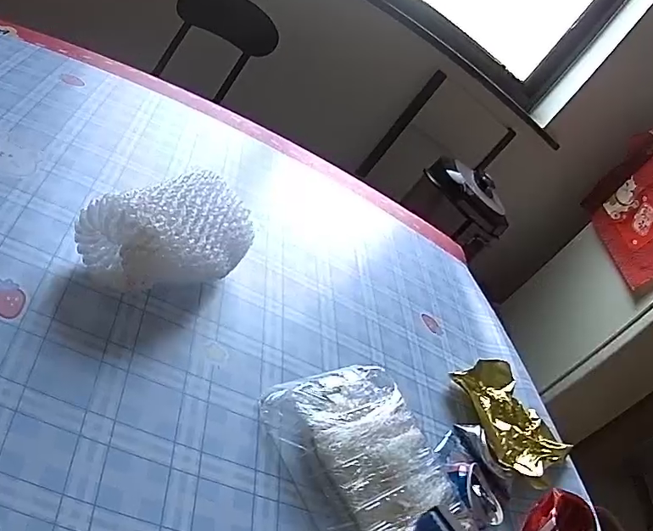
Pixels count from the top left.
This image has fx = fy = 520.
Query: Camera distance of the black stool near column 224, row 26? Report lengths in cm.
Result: ~110.1 centimetres
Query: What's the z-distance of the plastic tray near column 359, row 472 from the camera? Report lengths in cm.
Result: ~29.1 centimetres
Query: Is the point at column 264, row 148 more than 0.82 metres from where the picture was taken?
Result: no
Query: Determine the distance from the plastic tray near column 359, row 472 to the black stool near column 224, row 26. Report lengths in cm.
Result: ~108.0 centimetres
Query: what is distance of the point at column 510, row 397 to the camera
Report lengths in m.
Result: ~0.503 metres
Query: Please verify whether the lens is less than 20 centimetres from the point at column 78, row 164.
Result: no
